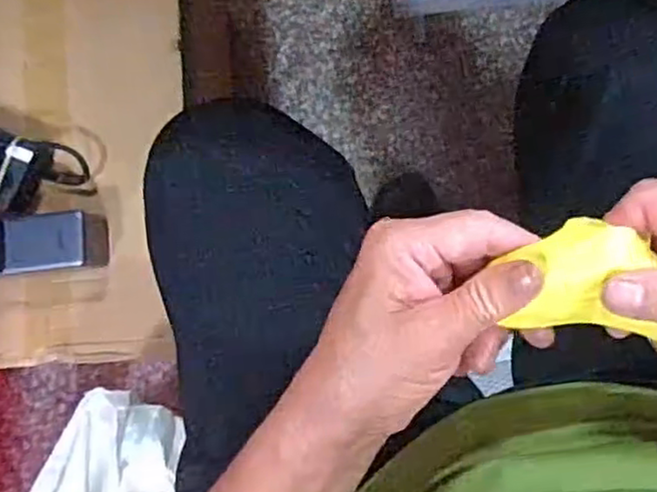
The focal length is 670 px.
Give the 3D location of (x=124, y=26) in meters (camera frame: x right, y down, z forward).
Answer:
(-0.210, -0.230, 0.708)

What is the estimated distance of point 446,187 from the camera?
0.84 metres

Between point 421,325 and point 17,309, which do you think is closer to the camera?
point 421,325

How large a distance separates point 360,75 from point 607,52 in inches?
12.62

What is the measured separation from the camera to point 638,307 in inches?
9.80

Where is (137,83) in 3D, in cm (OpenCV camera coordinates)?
(-19.8, -17.4, 72.3)

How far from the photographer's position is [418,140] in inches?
33.11

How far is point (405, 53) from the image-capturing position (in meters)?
0.84

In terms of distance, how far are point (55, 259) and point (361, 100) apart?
0.40 meters

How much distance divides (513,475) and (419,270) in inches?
4.29

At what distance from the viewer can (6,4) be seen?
0.69m

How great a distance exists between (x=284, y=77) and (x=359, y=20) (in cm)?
12.4

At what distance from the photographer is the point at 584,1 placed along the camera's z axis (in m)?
0.78

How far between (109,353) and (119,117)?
23.9 centimetres

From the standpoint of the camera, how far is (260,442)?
0.29 m

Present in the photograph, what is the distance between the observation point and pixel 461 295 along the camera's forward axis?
26.7 centimetres

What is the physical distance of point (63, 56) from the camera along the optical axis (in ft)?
2.30

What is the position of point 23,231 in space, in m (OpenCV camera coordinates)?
(-0.280, -0.017, 0.668)

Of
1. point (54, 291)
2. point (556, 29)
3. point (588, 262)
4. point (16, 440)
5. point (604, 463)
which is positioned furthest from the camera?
point (16, 440)

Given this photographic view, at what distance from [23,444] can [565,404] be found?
2.428 feet

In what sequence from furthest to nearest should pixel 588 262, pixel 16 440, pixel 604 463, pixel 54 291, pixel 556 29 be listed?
pixel 16 440
pixel 556 29
pixel 54 291
pixel 604 463
pixel 588 262

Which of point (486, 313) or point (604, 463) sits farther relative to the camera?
point (604, 463)

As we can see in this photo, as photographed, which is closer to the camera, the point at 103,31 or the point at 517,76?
the point at 103,31
